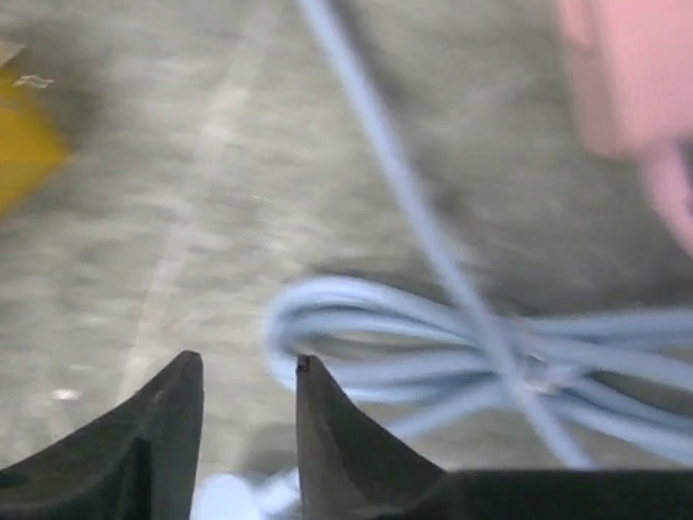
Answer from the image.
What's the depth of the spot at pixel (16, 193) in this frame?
8.8 in
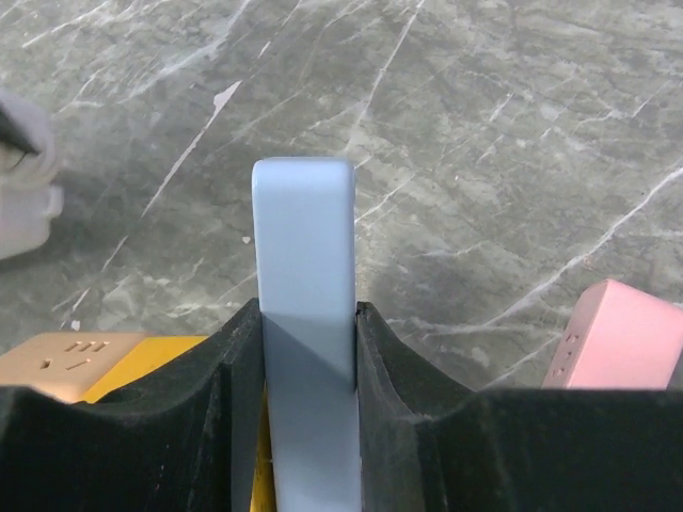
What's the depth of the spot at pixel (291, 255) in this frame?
4.8 in
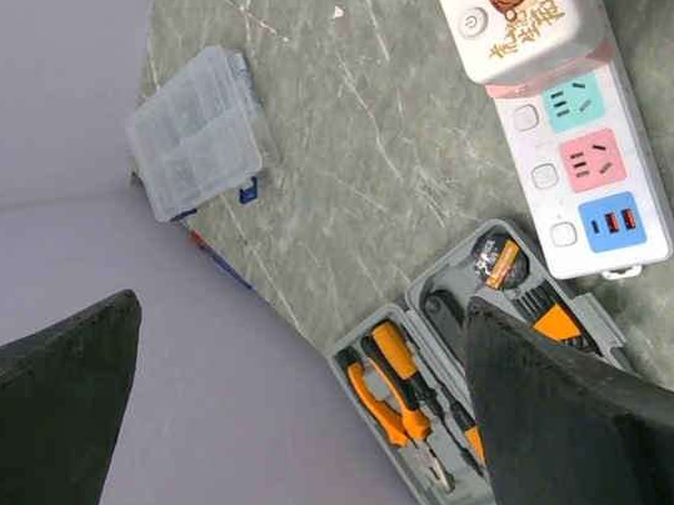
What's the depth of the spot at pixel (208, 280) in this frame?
26.9 in
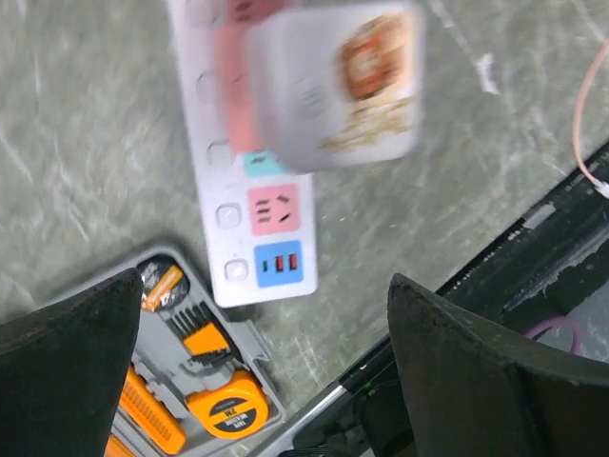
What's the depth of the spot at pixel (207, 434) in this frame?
14.5 in
